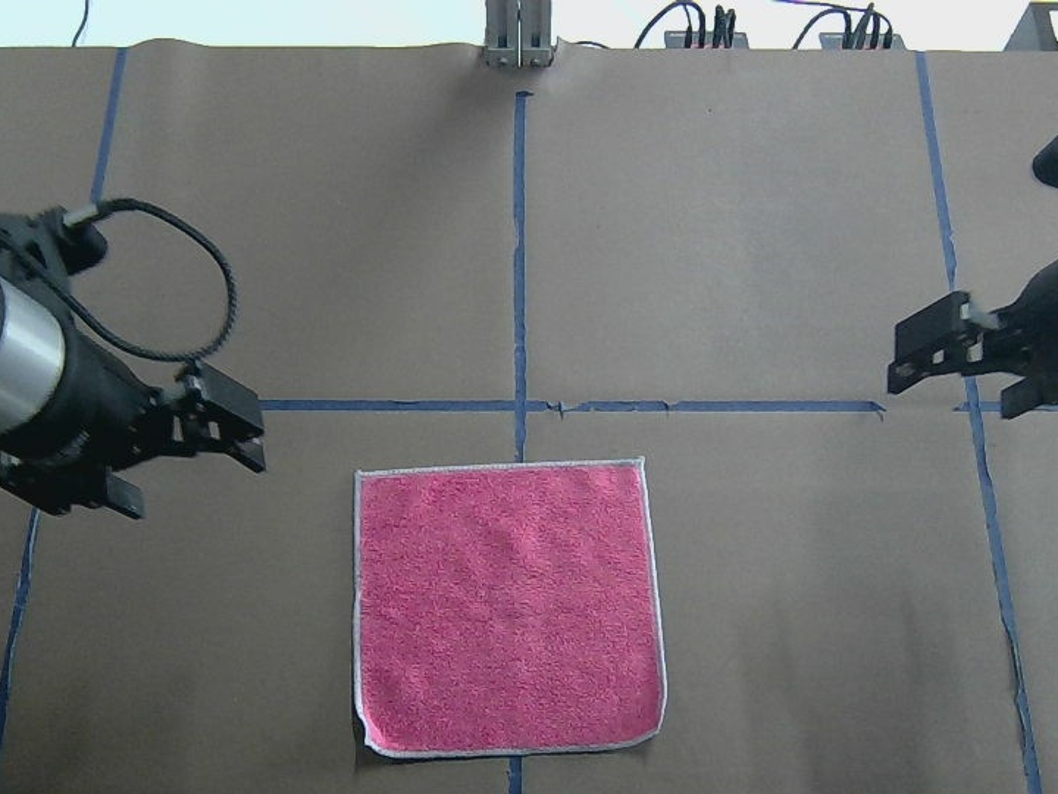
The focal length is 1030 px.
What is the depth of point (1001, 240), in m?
0.969
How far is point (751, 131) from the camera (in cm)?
100.3
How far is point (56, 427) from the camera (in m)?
0.524
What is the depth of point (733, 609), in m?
0.833
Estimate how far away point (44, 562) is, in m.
0.842
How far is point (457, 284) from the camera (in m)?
0.939
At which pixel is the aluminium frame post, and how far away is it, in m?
(517, 34), 0.992 m
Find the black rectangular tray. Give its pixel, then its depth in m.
(1044, 27), 1.110 m
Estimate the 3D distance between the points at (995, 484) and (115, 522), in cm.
74.0
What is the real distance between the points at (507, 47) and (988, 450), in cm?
59.5
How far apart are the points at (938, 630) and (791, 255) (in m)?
0.369
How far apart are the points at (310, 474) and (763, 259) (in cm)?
45.7
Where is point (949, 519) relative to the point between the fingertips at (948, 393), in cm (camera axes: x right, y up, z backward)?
5.6, -8.8, -13.9
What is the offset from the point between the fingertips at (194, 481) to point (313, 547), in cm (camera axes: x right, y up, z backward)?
4.2, -4.7, -16.9
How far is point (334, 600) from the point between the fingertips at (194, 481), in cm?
18.5
